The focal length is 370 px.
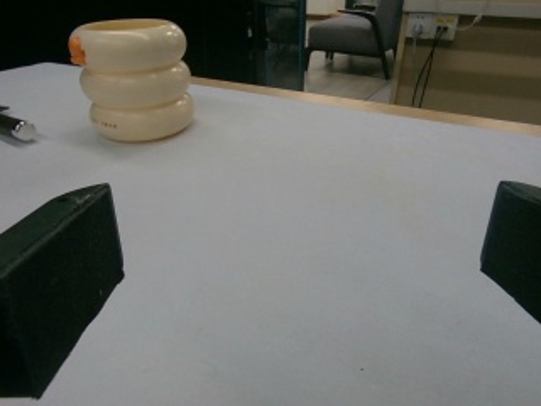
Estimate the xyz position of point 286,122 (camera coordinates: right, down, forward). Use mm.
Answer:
(18, -88, 402)

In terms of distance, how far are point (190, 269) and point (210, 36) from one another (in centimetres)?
146.0

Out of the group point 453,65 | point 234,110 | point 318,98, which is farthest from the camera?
point 453,65

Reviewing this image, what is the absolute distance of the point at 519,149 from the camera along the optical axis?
1.072ft

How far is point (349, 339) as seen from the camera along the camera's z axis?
0.540ft

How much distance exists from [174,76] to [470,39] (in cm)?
133.4

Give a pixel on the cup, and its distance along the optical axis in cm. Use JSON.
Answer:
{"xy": [137, 78], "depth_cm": 32.3}

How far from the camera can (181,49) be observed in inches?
13.61

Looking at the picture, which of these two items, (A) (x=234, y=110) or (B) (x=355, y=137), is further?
(A) (x=234, y=110)

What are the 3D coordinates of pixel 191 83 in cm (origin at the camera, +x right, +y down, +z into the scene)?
(-12.5, -19.0, 58.6)

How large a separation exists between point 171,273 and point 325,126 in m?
0.25

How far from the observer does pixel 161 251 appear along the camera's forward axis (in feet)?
0.72

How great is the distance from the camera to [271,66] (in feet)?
5.78

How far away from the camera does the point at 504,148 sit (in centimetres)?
33.0

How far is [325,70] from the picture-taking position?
364.7 cm

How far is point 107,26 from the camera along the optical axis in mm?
363

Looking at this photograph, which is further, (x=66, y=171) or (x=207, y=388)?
(x=66, y=171)

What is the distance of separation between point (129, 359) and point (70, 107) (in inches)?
15.63
